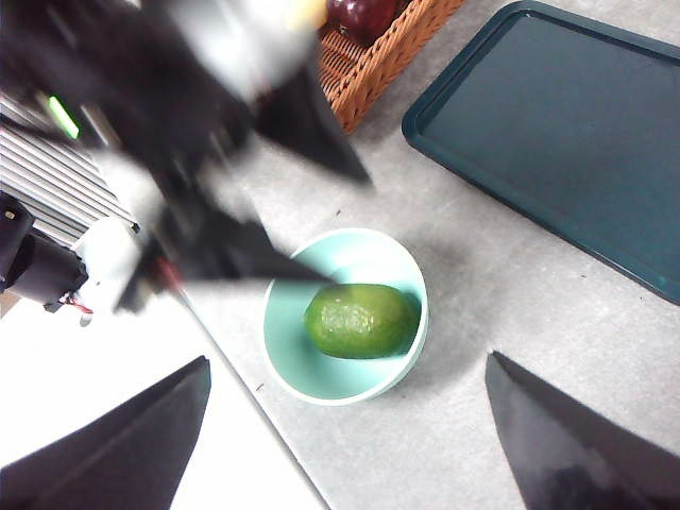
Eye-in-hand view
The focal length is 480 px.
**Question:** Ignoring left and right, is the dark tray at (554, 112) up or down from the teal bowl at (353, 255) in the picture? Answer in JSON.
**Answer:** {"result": "up"}

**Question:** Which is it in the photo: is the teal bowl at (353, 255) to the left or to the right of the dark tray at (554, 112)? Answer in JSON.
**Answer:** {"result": "left"}

